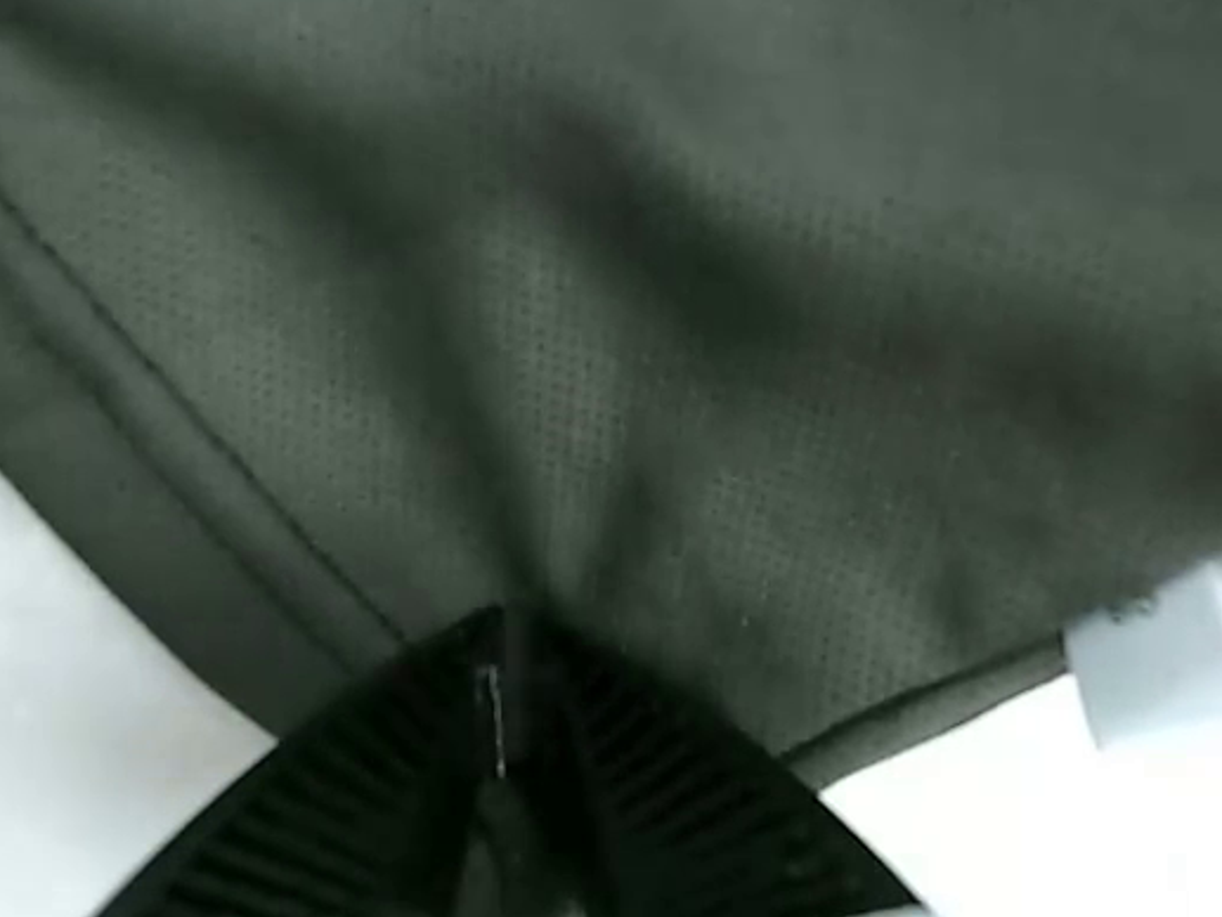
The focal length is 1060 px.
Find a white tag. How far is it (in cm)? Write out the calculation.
Position in the image: (1159, 651)
Edges: (1147, 599), (1190, 727)
Size in pixels = √((1190 - 1147)² + (727 - 599)²) = 135 px
True size ≈ 1.4 cm
Depth = focal length × true size / size in pixels = 1060 × 1.4 / 135 = 11.0 cm
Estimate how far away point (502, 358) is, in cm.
11.3
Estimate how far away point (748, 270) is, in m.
0.109
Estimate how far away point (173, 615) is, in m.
0.127
